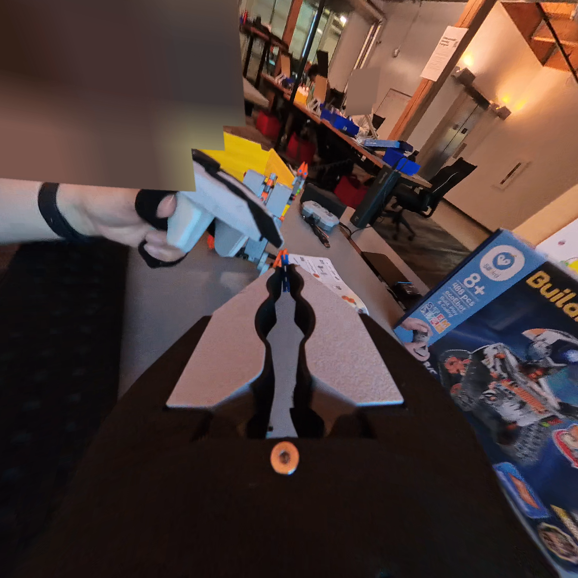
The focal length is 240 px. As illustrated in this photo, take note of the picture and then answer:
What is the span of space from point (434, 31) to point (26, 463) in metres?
7.463

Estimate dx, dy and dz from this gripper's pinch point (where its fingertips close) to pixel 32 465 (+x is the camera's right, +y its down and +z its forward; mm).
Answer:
(-165, 128, 4)

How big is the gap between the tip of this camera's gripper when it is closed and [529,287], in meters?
0.319

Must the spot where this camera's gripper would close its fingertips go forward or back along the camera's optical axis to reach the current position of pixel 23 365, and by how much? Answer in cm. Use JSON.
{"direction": "forward", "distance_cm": 3.8}

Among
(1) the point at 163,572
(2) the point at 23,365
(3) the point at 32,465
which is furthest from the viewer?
(2) the point at 23,365

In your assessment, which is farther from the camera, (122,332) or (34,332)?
(122,332)

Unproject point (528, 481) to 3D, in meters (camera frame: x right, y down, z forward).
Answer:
(0.282, 0.226, 0.286)

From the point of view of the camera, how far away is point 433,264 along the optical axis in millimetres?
2967

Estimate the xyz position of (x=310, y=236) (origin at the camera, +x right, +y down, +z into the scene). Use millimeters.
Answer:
(52, -128, 593)

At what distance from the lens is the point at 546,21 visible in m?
3.765

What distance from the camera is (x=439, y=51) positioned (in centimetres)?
266.5

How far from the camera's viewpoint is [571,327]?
0.259m

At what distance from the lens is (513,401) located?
0.980 ft

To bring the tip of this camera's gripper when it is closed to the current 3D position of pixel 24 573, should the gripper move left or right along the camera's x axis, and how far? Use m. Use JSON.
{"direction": "left", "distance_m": 0.042}

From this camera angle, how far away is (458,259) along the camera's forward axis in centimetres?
354.1

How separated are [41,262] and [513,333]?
55.0 centimetres

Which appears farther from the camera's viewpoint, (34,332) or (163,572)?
(34,332)

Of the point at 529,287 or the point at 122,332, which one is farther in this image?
the point at 529,287

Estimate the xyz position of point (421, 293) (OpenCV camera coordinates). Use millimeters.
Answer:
(320, 12, 587)

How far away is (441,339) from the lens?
374mm

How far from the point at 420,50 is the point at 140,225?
7.287m

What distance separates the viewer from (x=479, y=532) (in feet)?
0.134

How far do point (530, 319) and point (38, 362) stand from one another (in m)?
0.497

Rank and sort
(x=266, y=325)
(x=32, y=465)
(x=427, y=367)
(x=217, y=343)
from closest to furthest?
(x=217, y=343) → (x=266, y=325) → (x=32, y=465) → (x=427, y=367)

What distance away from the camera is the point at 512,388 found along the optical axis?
30.0 centimetres

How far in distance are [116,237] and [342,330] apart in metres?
0.239

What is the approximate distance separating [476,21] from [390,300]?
3.740 metres
